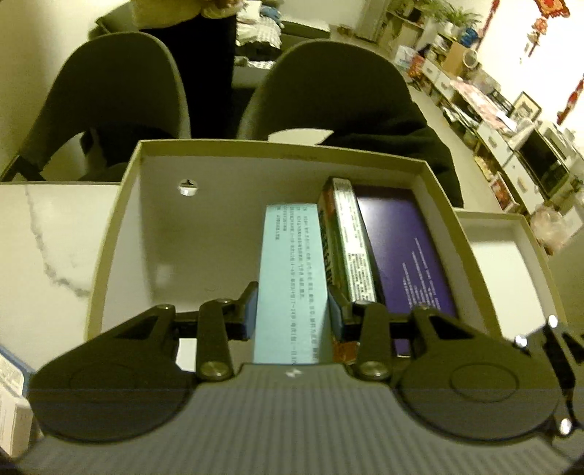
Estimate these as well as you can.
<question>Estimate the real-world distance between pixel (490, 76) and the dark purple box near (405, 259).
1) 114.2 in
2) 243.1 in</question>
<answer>1</answer>
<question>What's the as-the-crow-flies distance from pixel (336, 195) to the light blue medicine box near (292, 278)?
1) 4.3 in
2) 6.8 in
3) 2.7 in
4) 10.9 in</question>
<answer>1</answer>
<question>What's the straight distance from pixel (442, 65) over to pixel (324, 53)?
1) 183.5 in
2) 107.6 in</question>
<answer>2</answer>
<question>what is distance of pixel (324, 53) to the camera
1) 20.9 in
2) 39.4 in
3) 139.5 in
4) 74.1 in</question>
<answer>1</answer>
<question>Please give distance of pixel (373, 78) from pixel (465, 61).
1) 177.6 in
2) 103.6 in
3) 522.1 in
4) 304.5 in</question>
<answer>2</answer>
